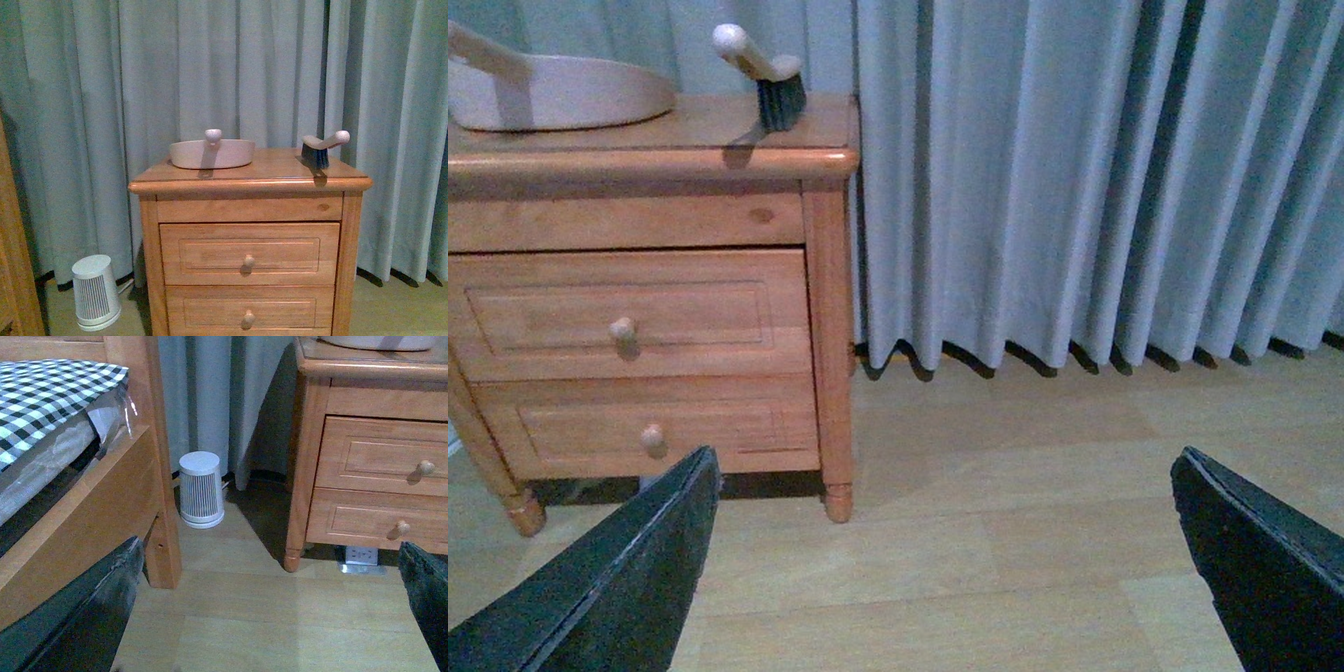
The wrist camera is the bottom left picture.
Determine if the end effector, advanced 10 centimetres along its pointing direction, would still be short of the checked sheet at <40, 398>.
yep
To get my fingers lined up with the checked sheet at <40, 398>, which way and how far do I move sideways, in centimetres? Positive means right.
-21.0
